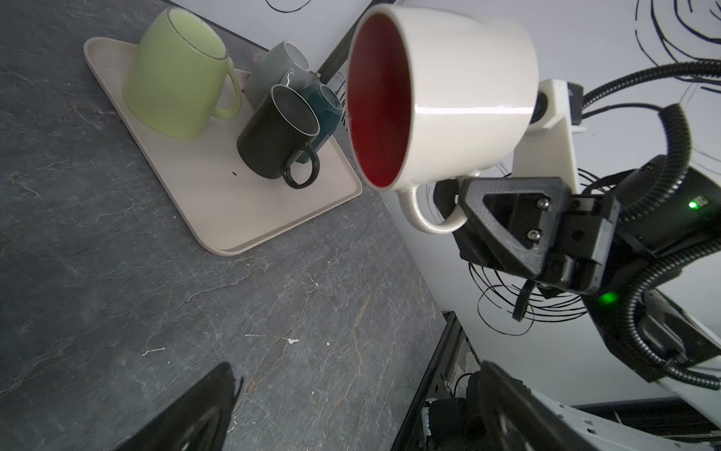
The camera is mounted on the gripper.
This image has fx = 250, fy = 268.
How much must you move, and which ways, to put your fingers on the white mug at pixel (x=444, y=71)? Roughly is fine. right 38 mm, then up 96 mm, then forward 68 mm
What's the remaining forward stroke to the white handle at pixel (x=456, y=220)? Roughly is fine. 83 mm
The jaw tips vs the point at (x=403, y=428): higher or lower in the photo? higher
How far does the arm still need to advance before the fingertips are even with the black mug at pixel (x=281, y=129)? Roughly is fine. 282 mm
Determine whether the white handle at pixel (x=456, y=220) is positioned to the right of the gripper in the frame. yes
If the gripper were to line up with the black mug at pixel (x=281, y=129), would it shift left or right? left
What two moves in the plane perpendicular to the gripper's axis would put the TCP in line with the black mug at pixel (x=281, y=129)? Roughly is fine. left 99 mm, then up 47 mm
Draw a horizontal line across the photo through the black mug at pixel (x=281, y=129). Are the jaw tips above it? no
